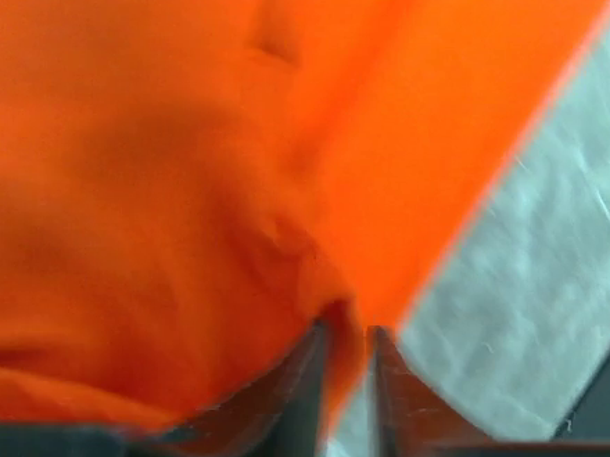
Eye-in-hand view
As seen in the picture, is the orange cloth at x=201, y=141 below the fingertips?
No
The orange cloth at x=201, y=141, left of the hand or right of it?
Left
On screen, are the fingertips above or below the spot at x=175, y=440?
Above
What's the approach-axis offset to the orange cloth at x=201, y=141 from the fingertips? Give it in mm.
47 mm
